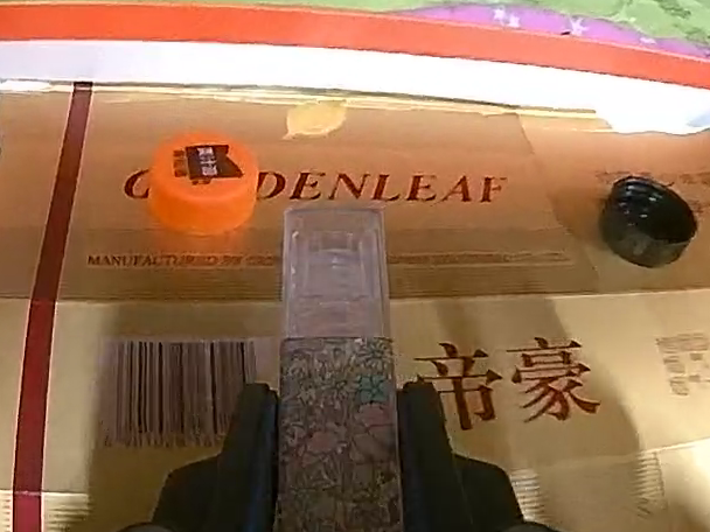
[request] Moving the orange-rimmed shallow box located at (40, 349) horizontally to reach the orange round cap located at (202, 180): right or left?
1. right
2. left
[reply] 1. right
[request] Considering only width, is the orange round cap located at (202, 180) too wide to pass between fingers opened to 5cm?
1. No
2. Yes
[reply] 1. No
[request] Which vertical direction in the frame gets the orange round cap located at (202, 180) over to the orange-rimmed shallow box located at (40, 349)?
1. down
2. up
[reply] 1. down
